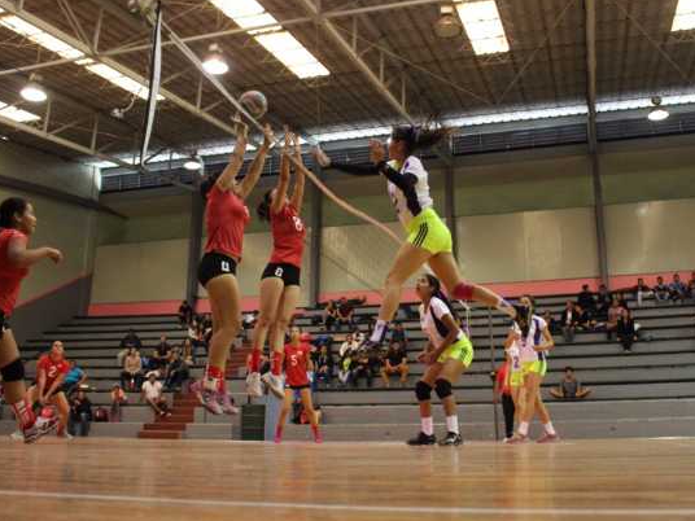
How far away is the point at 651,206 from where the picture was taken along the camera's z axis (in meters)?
20.1

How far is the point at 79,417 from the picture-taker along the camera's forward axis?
16.0m

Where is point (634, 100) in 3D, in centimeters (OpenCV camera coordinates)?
(837, -467, 1969)

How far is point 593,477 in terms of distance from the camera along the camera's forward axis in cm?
208

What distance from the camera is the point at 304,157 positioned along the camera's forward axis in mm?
23313

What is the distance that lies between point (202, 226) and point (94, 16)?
1040 centimetres

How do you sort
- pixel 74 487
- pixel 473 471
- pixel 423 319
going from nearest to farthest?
pixel 74 487, pixel 473 471, pixel 423 319

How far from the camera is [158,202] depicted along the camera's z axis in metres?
25.6

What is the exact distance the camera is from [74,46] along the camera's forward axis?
14.0 meters

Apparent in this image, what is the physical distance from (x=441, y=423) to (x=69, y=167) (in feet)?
57.5

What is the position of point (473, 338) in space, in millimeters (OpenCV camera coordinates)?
(3206, 1987, 17443)

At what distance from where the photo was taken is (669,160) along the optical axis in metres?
20.2

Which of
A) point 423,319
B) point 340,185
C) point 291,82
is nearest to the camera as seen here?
point 423,319

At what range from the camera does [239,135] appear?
5818mm

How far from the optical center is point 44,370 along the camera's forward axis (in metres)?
10.9

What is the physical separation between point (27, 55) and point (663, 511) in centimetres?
1854

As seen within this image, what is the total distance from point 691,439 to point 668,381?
693 centimetres

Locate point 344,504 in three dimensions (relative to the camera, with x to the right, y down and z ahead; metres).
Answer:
(-0.01, 0.53, 1.53)

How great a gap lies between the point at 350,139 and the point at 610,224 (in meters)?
8.49

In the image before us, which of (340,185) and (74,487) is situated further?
(340,185)

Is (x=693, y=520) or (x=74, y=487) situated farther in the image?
(x=74, y=487)

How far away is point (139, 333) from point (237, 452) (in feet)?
62.4

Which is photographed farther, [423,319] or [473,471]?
[423,319]
